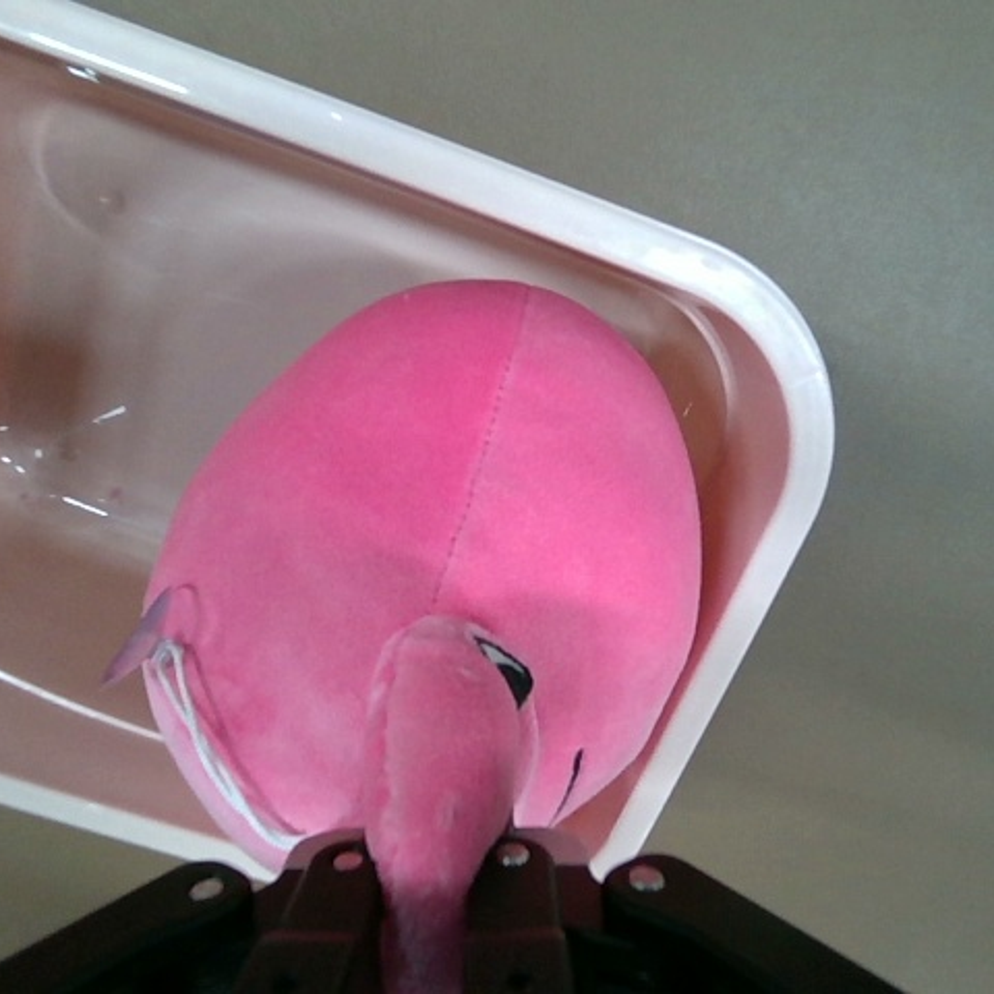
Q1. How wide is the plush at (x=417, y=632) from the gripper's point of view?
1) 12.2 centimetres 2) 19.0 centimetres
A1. 1)

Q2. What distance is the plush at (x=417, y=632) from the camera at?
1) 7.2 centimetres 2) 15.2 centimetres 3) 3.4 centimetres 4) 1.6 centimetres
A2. 2)

